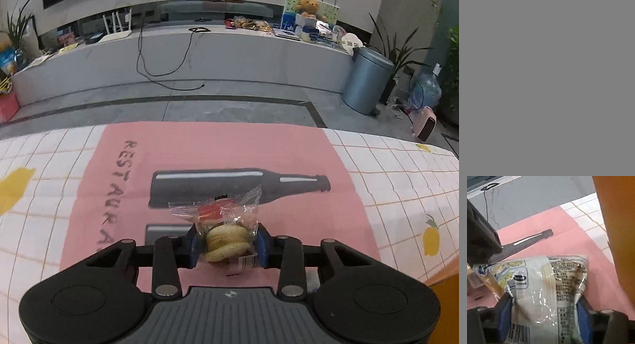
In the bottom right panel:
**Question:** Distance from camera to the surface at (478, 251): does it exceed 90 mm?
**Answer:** Yes.

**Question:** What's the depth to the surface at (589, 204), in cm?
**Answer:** About 32.1 cm.

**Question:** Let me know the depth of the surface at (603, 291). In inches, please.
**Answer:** About 6.9 in.

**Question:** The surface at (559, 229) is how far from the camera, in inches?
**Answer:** About 11.2 in.

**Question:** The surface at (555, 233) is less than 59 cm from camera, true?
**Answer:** Yes.

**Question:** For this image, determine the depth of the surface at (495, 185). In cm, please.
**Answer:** About 125.8 cm.

